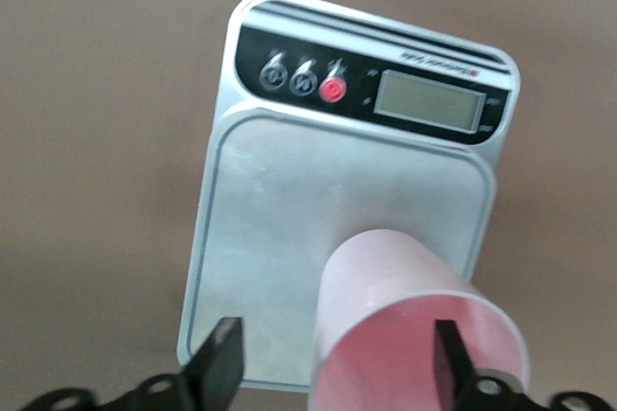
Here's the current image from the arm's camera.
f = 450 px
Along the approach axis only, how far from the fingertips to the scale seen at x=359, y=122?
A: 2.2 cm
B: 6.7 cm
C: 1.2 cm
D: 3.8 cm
B: 6.7 cm
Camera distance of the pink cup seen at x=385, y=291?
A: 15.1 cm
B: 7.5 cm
A: 15.1 cm
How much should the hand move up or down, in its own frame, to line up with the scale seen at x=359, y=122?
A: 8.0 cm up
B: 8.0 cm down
A: 8.0 cm up
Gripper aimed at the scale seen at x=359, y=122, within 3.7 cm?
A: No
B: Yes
A: No
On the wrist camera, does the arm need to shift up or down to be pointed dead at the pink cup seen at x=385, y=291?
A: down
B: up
B: up
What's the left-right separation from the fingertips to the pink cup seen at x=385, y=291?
1.6 cm right
